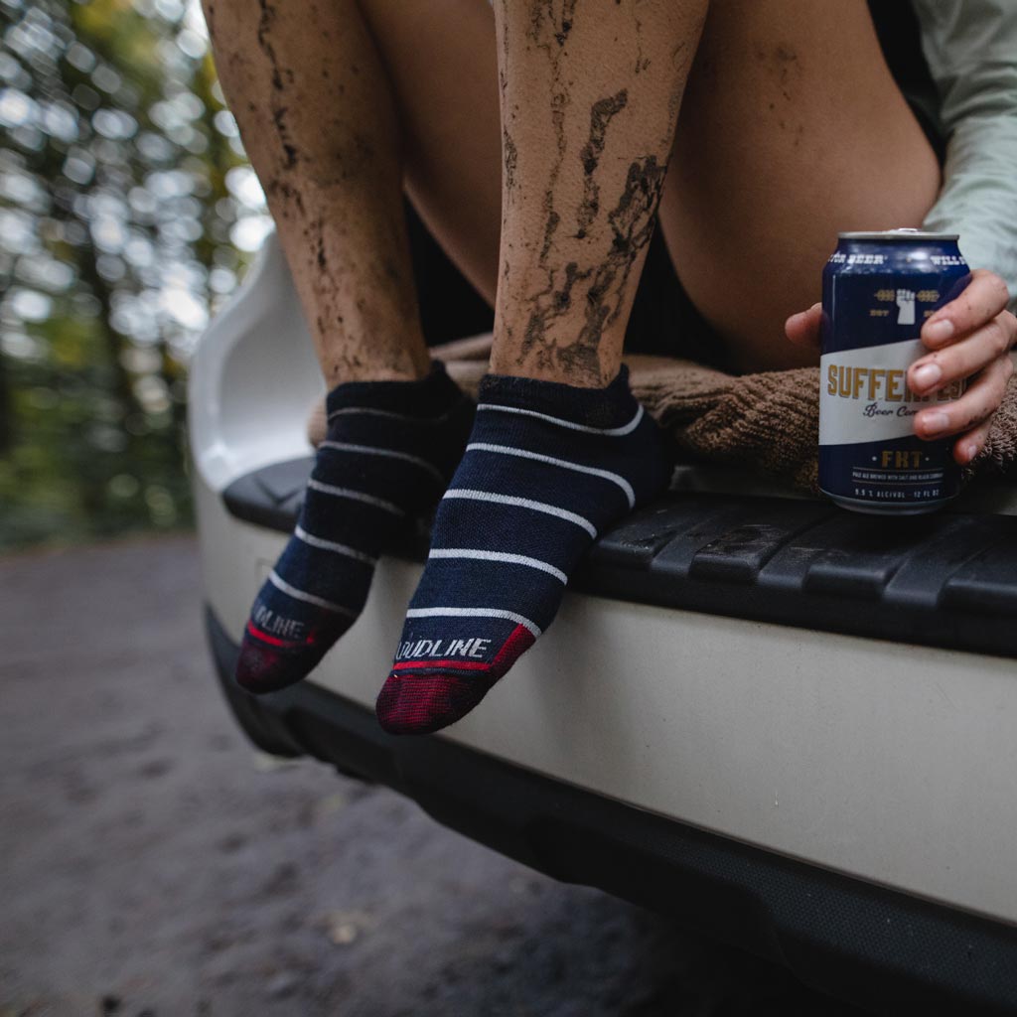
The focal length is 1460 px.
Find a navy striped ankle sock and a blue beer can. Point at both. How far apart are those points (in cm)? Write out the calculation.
Navy striped ankle sock: at (514, 536), depth ≈ 65.9 cm
Blue beer can: at (879, 370), depth ≈ 60.3 cm
Difference across the image ≈ 16.5 cm
Depth difference = 65.9 − 60.3 = 5.6 cm
Total distance = √(difference across the image² + depth difference²) = √(16.5² + 5.6²) = 17.4 cm
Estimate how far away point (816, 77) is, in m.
0.698
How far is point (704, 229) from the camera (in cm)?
75.0
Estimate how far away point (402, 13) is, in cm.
76.8
